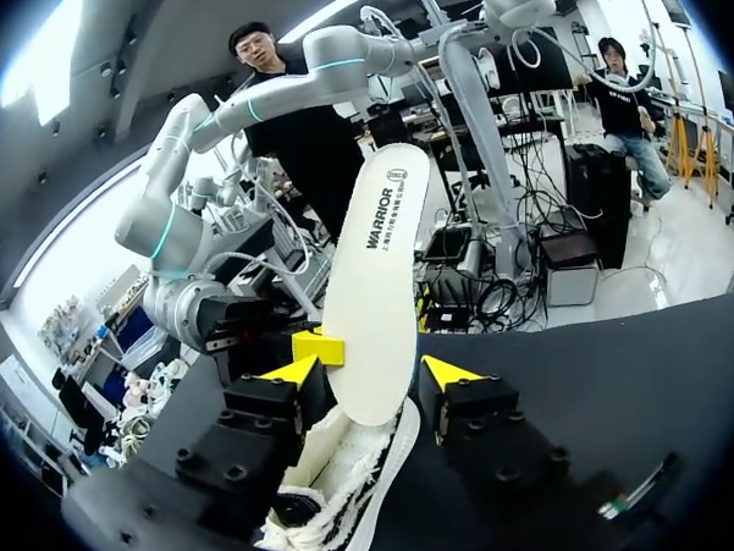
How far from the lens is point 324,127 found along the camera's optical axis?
3.294 feet

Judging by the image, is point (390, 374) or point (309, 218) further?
point (309, 218)

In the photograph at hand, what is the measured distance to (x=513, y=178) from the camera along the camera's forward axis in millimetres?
1953

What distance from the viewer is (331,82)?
401 mm

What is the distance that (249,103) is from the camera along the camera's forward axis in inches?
17.07

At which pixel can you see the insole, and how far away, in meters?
(370, 285), 0.186 meters

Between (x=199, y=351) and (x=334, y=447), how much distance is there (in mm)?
200

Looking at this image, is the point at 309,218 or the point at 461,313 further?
the point at 309,218

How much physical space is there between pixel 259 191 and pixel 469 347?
5.905 feet

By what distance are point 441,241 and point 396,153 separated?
1.043m

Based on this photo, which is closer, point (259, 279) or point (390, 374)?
point (390, 374)

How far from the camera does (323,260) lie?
1980mm

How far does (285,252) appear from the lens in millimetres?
1920

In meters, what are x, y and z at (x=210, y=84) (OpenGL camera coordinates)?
(-3.039, 3.604, -3.229)

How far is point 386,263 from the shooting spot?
18.3 cm

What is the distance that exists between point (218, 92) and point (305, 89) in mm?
5203

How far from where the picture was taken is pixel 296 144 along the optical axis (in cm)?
101.3

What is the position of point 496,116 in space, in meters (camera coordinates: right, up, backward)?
(0.691, 0.846, -1.061)

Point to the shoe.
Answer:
[347,494]
